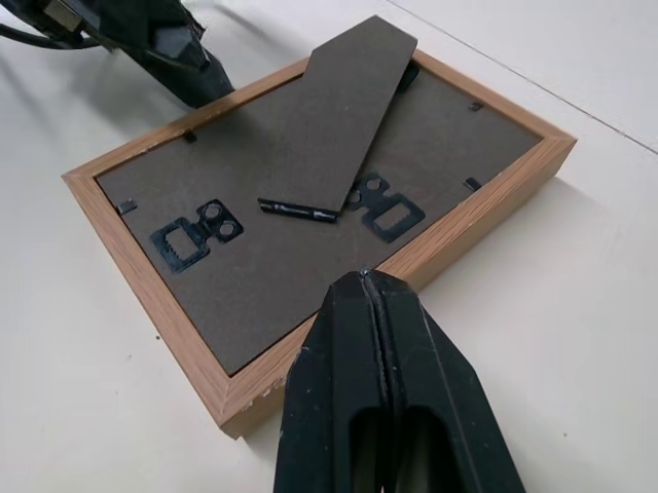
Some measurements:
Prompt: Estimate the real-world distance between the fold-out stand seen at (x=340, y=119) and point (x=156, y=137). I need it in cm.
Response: around 7.5 centimetres

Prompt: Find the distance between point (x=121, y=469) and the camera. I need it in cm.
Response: around 11.8 centimetres

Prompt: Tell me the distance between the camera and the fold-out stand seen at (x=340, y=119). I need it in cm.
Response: around 16.0 centimetres

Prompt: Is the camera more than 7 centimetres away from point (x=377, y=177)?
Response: yes

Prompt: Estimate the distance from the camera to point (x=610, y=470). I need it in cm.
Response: around 11.7 centimetres

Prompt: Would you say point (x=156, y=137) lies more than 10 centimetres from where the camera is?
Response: yes

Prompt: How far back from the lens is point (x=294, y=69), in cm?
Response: around 18.9 centimetres

